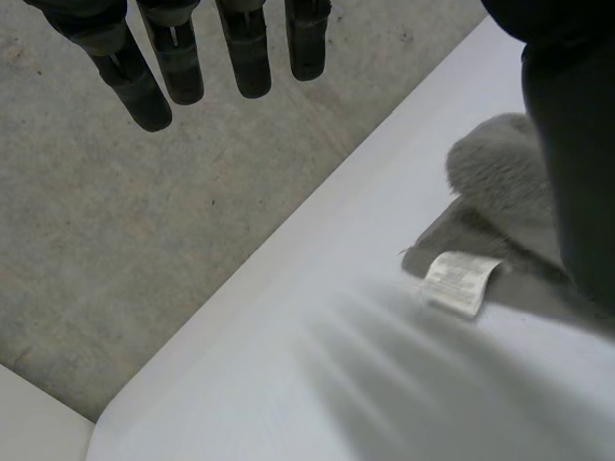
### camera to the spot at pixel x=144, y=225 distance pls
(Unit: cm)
62.1 cm

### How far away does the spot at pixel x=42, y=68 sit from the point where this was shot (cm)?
55.6 cm

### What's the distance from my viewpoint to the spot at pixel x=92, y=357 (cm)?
62.3 cm

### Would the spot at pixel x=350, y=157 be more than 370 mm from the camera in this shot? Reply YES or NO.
YES

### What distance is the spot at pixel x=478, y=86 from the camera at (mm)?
510 mm

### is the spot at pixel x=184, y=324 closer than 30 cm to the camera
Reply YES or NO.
NO

